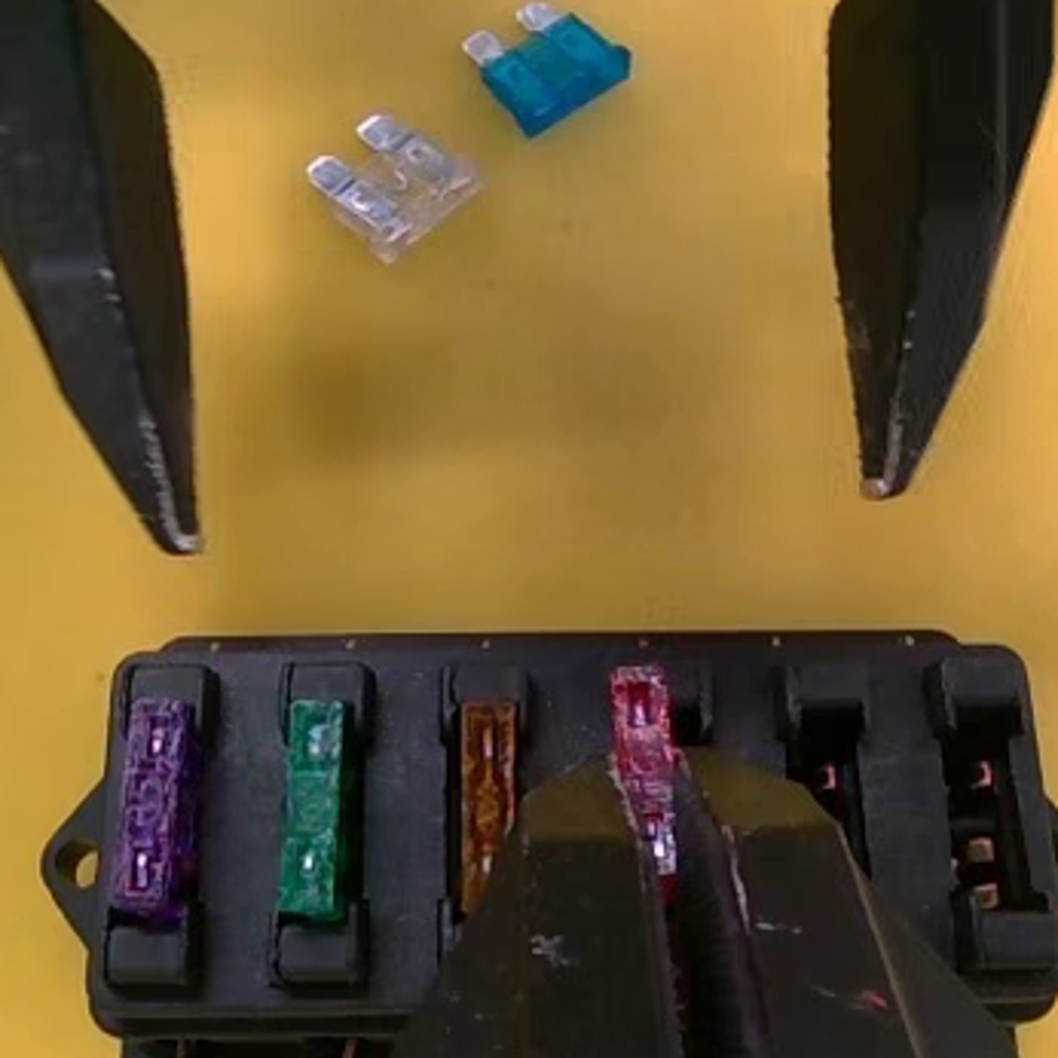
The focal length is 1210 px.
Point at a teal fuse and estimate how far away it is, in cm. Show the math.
Position in the image: (564, 65)
Endpoints: (494, 92), (594, 32)
Size in pixels = √((594 − 494)² + (92 − 32)²) = 117 px
Real size ≈ 1.7 cm
Depth = focal length × real size / size in pixels = 1210 × 1.7 / 117 = 17.6 cm
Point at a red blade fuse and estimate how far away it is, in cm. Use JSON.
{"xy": [640, 698], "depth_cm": 10.9}
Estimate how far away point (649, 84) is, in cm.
17.3
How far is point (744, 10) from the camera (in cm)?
17.7
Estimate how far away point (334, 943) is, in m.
0.11
